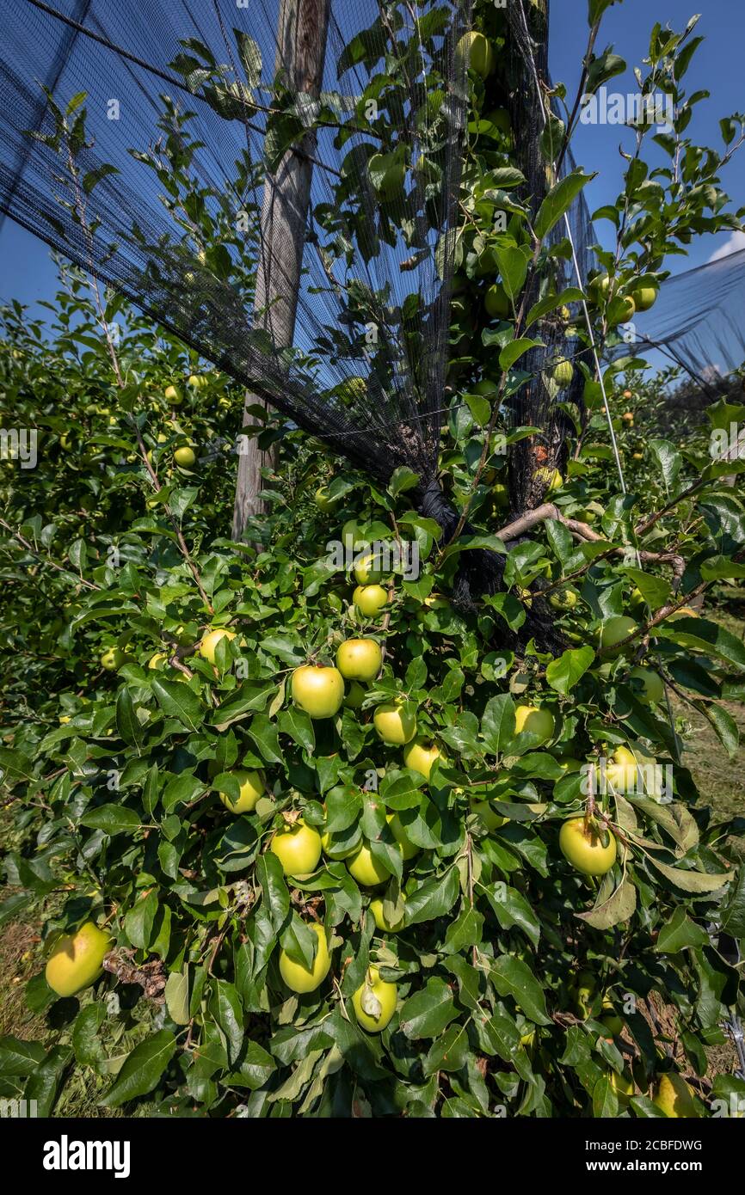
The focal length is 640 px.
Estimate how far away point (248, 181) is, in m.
0.679
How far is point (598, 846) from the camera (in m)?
0.682
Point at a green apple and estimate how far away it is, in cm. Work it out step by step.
Location: (303, 971)
Edge pixels: (291, 991), (325, 931)
Span in the image = sqrt((325 - 291)^2 + (991 - 931)^2) = 69 px
Actual span: about 7.7 cm
Depth = focal length * actual span / span in the image = 640 * 7.7 / 69 = 71.4 cm
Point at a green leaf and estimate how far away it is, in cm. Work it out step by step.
Location: (227, 1016)
Edge pixels: (220, 979), (235, 1063)
Span in the image = sqrt((235 - 220)^2 + (1063 - 979)^2) = 85 px
Actual span: about 9.2 cm
Depth = focal length * actual span / span in the image = 640 * 9.2 / 85 = 69.3 cm
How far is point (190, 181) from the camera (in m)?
0.684
